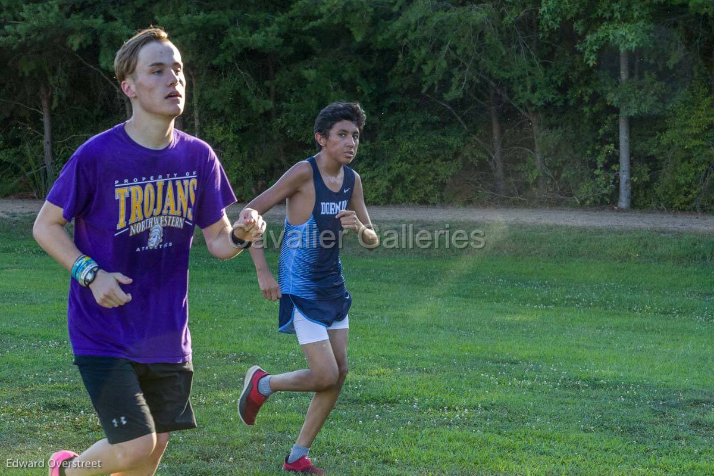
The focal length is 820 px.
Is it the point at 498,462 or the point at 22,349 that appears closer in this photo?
the point at 498,462

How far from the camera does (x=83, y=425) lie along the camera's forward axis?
5594 millimetres

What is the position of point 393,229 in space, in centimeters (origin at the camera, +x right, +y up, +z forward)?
(79, 19, 1770)

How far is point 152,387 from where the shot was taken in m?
3.55

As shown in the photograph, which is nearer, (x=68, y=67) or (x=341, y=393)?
(x=341, y=393)

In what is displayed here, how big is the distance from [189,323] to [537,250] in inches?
343

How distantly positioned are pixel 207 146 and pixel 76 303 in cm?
95

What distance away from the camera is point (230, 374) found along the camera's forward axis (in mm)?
7137

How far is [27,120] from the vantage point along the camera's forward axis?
2553 cm

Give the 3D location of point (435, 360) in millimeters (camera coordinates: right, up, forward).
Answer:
(750, -1166, 7816)

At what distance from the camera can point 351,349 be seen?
27.1 feet

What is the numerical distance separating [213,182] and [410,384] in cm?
354

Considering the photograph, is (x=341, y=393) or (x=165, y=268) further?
(x=341, y=393)

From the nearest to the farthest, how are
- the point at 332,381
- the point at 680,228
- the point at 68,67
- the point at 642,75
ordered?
1. the point at 332,381
2. the point at 680,228
3. the point at 642,75
4. the point at 68,67

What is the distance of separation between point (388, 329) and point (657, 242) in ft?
26.9

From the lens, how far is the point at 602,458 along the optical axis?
5043mm

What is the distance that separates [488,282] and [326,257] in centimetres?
913

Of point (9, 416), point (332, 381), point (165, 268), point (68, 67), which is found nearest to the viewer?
point (165, 268)

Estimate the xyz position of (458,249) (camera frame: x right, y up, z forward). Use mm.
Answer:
(2065, -242, 16719)

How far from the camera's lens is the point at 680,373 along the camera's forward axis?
7426 millimetres

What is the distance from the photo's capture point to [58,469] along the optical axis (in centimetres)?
350

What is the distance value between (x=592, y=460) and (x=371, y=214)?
1501 centimetres

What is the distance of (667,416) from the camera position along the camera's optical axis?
239 inches
